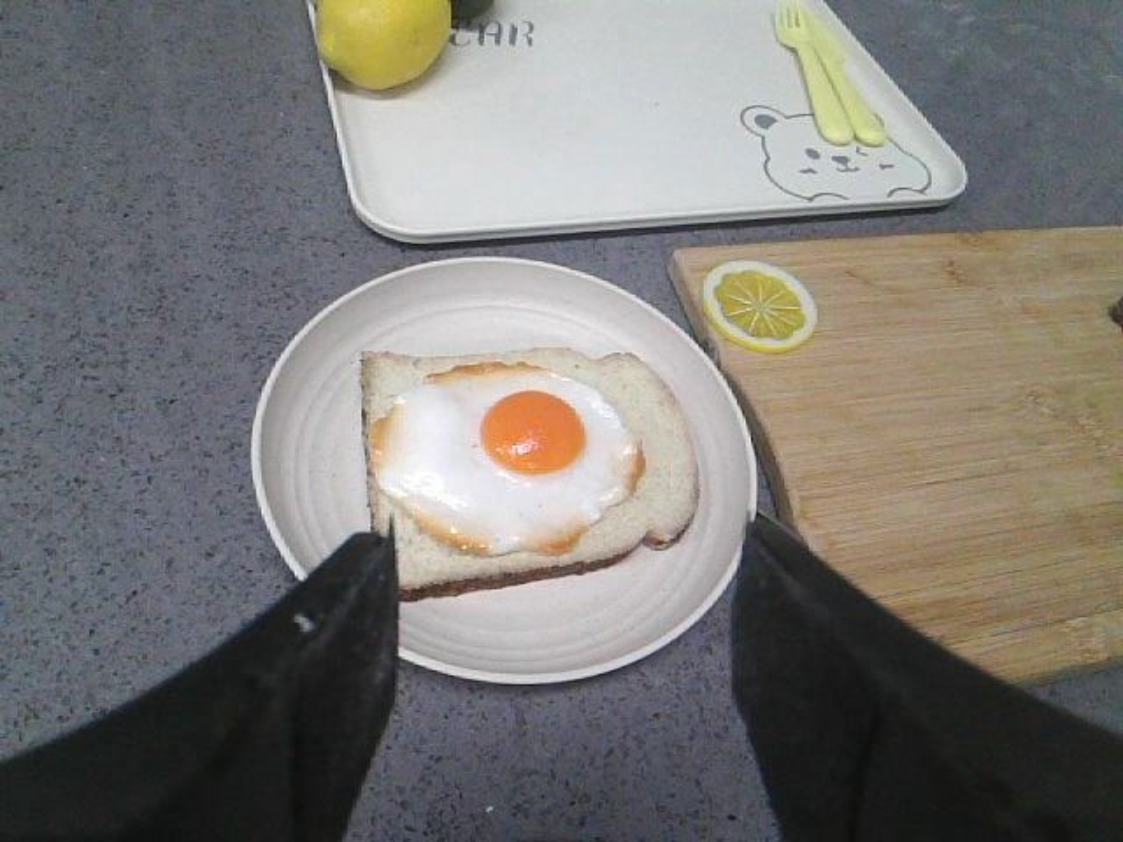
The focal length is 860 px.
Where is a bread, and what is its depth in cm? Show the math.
Pixel: (657, 513)
Edges: (367, 477), (695, 463)
Apparent size = sqrt((695 - 367)^2 + (477 - 463)^2) = 328 px
Actual size ≈ 13.2 cm
Distance from the camera = focal length * actual size / apparent size = 860 * 13.2 / 328 = 34.6 cm
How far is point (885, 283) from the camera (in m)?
0.45
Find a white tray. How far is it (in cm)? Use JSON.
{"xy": [564, 114], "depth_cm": 52.1}
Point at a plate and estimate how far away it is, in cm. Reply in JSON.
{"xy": [574, 627], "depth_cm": 31.9}
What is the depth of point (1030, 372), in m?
0.43
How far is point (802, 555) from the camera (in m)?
0.10
